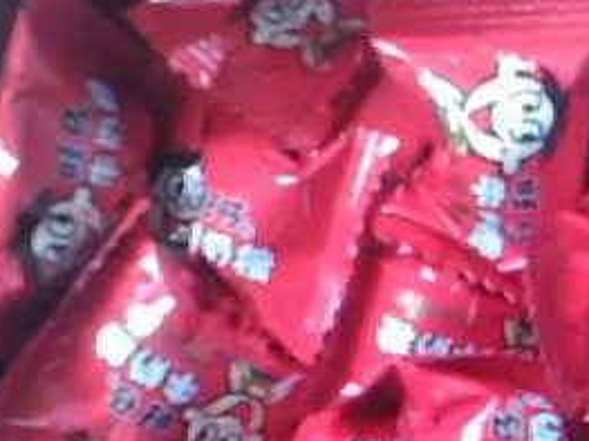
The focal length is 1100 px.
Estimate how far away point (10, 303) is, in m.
0.129
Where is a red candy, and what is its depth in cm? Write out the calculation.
Location: (70, 128)
Endpoints: (10, 352), (102, 15)
Apparent size = sqrt((102 - 10)^2 + (352 - 15)^2) = 349 px
True size ≈ 4.2 cm
Depth = focal length * true size / apparent size = 1100 * 4.2 / 349 = 13.2 cm
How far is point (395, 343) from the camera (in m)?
0.135
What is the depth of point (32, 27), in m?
0.126
